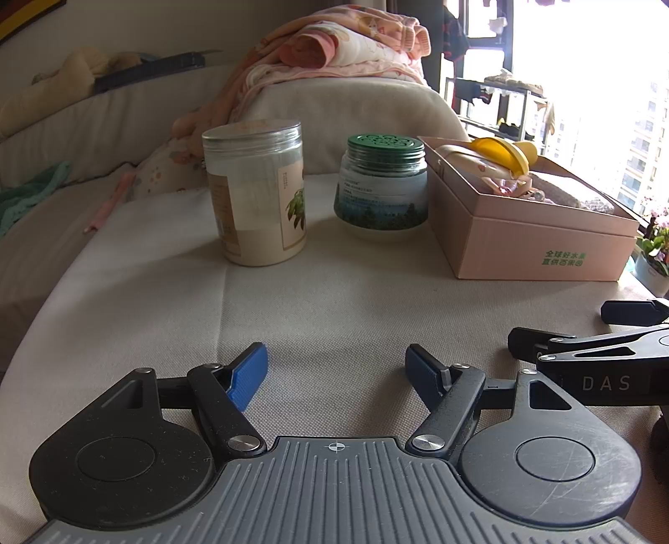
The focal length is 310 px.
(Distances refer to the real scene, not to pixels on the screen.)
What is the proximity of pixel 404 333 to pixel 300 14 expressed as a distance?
48.51 inches

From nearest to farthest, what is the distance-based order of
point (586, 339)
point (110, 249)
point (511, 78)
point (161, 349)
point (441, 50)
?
point (586, 339) → point (161, 349) → point (110, 249) → point (441, 50) → point (511, 78)

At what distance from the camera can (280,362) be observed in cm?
16.4

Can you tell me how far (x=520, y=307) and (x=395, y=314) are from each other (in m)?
0.096

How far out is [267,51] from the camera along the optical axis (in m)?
0.398

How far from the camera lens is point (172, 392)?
0.086 meters

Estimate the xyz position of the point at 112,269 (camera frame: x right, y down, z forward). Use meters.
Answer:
(-0.204, -0.006, 0.235)

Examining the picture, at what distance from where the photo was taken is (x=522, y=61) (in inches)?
69.00

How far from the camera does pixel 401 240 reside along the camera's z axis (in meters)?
0.260

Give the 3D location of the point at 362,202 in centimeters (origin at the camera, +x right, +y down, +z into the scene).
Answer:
(2.1, -5.8, 24.2)

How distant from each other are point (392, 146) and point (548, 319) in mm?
175

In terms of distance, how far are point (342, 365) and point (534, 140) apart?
232.7cm

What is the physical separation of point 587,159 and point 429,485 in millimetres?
2422

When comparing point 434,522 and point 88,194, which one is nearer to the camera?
point 434,522

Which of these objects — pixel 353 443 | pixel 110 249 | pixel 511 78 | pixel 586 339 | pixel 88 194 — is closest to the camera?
pixel 353 443

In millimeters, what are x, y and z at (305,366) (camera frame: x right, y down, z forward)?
(-16, 48, 162)

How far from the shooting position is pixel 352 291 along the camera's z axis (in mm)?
212

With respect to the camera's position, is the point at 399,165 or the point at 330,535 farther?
the point at 399,165

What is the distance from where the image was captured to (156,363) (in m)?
0.157

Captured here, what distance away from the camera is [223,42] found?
861 millimetres

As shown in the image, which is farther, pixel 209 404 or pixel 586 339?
pixel 586 339

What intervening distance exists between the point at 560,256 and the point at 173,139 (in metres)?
0.649

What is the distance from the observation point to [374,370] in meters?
0.159
